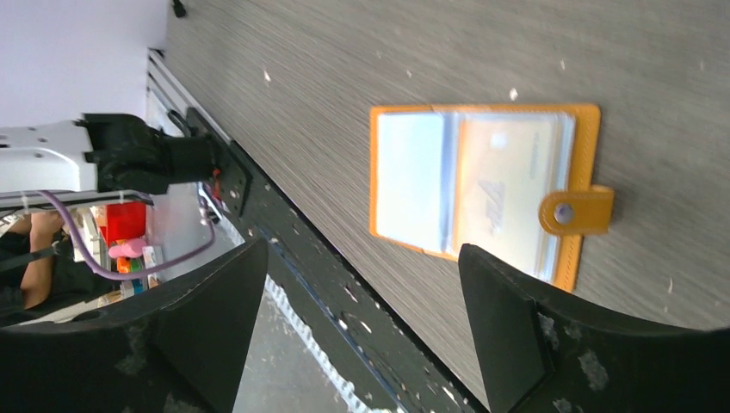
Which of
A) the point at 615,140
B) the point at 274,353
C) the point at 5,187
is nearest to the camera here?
the point at 615,140

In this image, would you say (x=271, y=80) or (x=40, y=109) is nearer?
(x=271, y=80)

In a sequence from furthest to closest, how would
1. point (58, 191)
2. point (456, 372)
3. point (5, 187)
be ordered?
point (58, 191) > point (5, 187) > point (456, 372)

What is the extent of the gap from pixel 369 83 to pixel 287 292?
0.255 m

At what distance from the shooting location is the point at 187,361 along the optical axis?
8.5cm

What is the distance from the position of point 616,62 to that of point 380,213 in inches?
6.99

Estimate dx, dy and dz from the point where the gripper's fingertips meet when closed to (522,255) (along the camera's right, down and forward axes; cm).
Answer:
(9.4, 1.1, 6.7)

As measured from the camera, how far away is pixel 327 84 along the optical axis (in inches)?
13.09

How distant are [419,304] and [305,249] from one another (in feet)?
0.499

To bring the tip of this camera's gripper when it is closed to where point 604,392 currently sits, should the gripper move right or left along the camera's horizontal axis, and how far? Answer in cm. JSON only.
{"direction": "right", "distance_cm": 4.2}

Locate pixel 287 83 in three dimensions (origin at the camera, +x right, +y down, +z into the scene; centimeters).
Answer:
(-8.1, -12.6, 37.6)

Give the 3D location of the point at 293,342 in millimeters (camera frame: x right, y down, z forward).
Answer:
(-87, 158, 437)

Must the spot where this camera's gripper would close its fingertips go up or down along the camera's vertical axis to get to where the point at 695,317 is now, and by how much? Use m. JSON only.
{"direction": "down", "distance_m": 0.034}

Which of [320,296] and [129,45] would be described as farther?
[129,45]

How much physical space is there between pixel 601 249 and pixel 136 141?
1.489 feet

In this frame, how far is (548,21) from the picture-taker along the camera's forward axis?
0.646 feet

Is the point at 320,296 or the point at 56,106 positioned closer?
the point at 320,296

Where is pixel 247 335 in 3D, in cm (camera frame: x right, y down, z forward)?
(-4.1, 4.4, 12.8)

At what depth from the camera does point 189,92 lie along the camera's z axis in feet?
1.850

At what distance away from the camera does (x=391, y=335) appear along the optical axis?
0.319m

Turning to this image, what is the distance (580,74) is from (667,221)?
8.3 centimetres

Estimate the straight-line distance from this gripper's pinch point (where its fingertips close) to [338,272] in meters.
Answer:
0.216

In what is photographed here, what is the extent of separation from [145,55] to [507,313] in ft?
2.558

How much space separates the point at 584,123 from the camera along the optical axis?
0.616ft

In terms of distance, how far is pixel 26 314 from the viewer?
1.341 m

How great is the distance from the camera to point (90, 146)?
1.281ft

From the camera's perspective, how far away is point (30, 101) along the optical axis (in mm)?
594
